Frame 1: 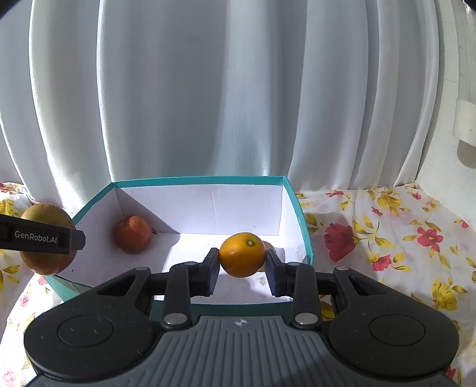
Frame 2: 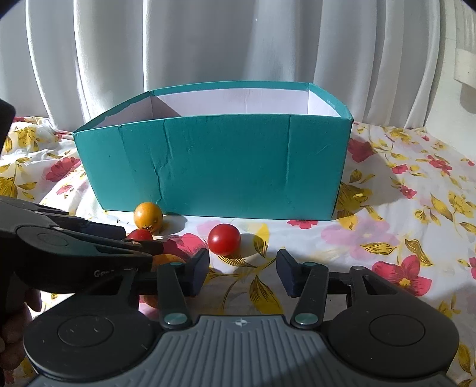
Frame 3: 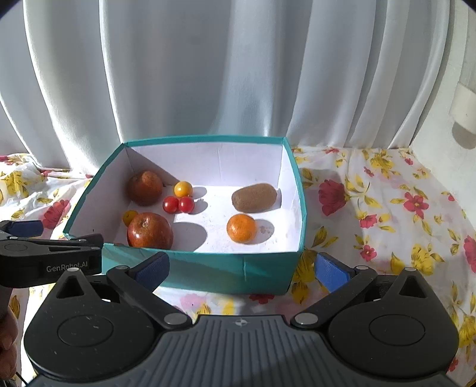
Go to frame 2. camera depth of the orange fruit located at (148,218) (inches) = 8.0
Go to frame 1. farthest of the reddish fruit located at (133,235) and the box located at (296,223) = reddish fruit
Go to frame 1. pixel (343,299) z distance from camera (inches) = 2.6
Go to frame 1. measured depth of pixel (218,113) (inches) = 14.2
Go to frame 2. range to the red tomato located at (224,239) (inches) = 7.3
